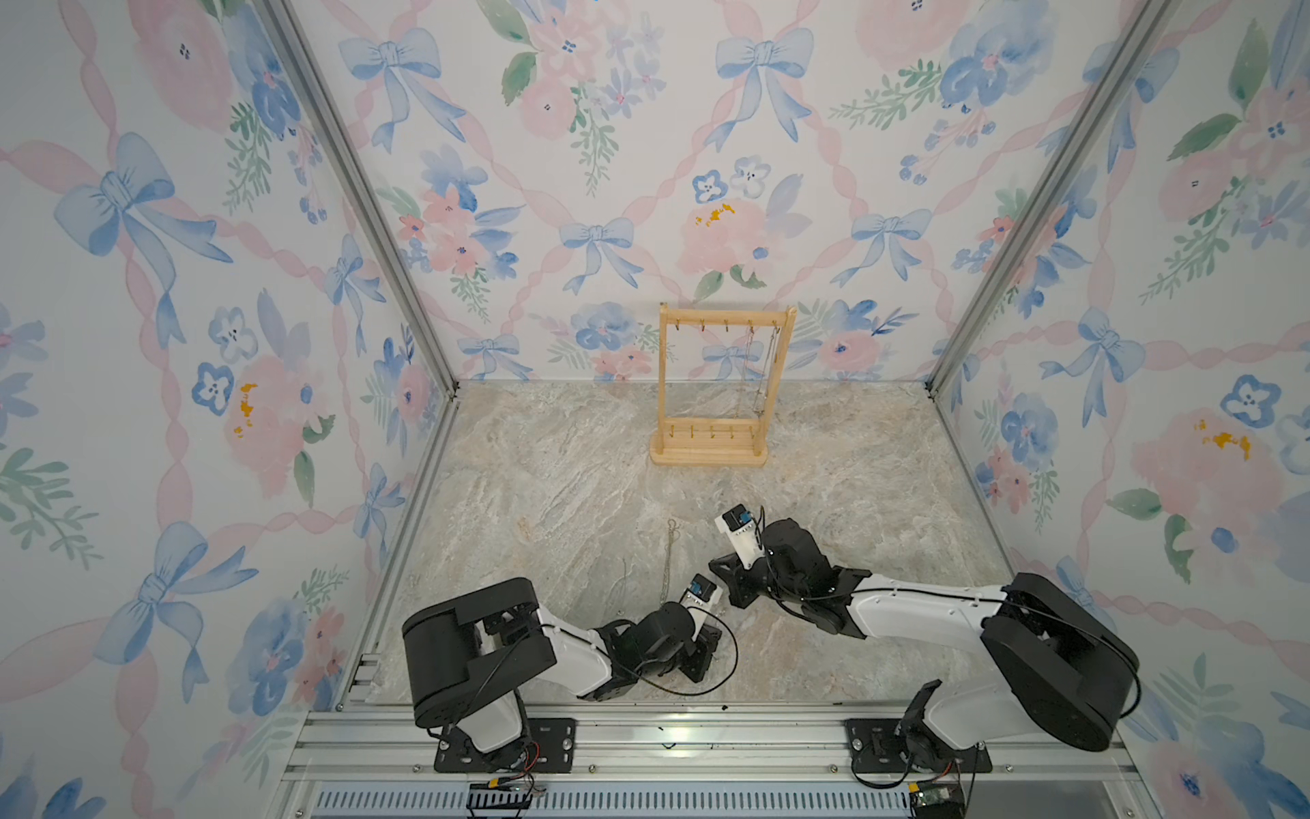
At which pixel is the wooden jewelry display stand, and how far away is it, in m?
(679, 441), 1.113 m
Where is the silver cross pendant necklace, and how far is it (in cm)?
(747, 356), 124.3 cm
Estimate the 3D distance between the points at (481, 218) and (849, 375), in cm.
89.8
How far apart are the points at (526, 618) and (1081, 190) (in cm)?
107.7
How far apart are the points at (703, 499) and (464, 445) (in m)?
0.54
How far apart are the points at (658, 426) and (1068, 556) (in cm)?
75.1
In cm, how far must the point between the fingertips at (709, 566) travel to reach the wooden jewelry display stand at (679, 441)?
32.3
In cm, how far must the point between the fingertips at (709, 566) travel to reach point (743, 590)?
10.7
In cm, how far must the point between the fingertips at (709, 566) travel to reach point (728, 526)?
11.9
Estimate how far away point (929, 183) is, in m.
0.90
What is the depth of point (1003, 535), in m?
1.04
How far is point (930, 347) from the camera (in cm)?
119.4
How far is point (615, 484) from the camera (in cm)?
105.6
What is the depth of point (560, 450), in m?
1.11
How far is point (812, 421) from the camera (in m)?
1.17
